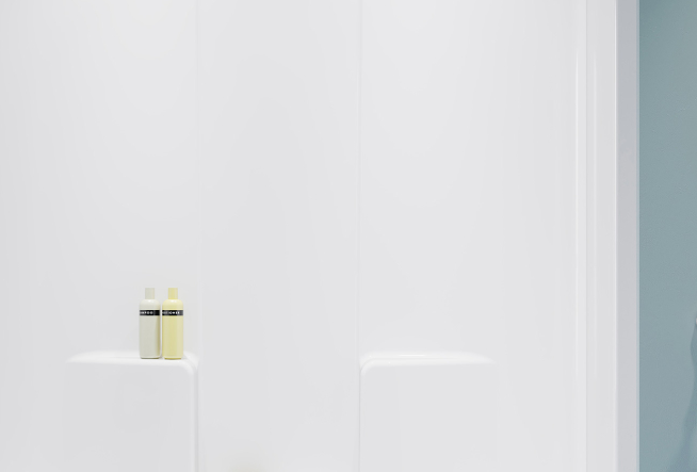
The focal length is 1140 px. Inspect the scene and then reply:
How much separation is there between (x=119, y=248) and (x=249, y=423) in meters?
0.55

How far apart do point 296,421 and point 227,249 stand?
1.52ft

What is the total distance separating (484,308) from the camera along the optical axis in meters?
2.81

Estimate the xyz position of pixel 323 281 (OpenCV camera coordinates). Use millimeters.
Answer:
(-64, 115, 2835)

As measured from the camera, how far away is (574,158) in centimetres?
282

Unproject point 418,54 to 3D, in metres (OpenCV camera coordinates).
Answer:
(0.17, -0.44, 2.87)

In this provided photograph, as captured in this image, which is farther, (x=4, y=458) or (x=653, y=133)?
(x=4, y=458)

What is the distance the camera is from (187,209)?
284 cm

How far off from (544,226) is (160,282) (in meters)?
0.95

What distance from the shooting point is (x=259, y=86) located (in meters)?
2.86

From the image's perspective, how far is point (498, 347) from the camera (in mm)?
2794

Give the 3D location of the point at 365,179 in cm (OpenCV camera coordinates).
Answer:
(4, -14, 285)

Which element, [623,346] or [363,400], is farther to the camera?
[363,400]

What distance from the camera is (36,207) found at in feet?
9.26

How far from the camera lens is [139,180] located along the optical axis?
2843 mm

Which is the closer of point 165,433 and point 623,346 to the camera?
point 623,346

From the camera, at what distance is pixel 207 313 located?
2.82 m

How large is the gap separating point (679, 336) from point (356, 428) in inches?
35.3

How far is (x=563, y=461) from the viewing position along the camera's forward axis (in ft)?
9.02

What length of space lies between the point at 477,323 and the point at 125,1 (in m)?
1.18

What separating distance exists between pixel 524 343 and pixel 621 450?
63cm
